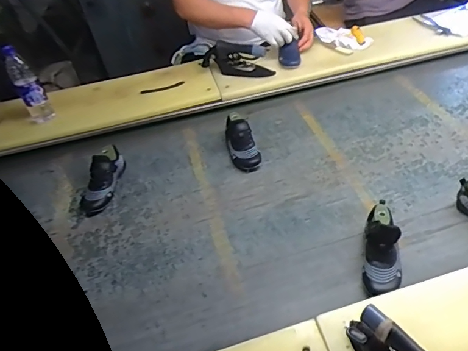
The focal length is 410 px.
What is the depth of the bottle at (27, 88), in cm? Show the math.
Endpoints: (4, 45), (46, 121)
Physical size ≈ 23.5 cm
Apparent size = √((46 - 4)² + (121 - 45)²) = 87 px
Depth = focal length × physical size / apparent size = 410 × 23.5 / 87 = 110.7 cm
